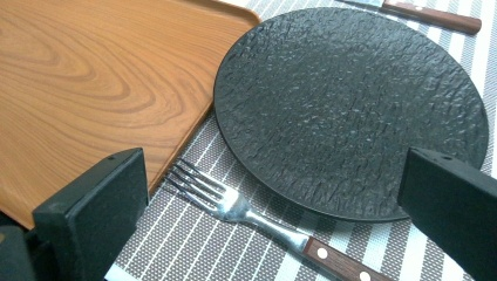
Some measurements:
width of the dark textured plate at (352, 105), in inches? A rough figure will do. Around 8 in, I'd say.
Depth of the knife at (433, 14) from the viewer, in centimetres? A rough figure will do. Looks like 27 cm.
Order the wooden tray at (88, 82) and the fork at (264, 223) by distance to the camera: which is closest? That would be the fork.
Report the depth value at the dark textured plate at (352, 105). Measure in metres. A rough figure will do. Roughly 0.21 m from the viewpoint.
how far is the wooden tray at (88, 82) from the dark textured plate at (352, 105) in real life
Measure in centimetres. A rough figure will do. Somewhere around 24 cm.
